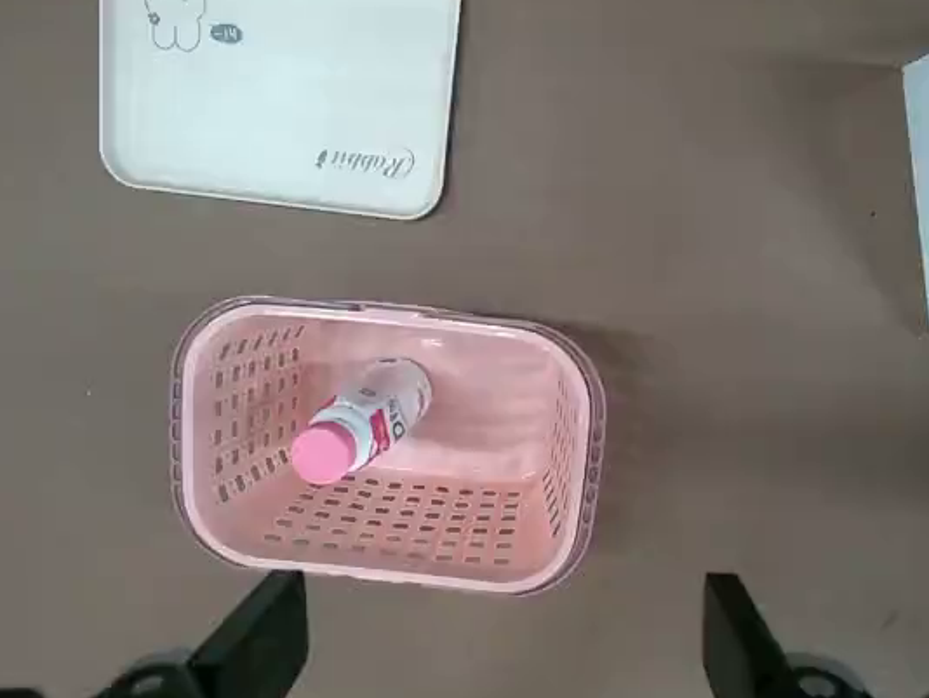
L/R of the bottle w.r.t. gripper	Left.
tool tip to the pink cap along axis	27.1 centimeters.
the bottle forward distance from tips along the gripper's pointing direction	33.6 centimeters.
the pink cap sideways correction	13.8 centimeters left.
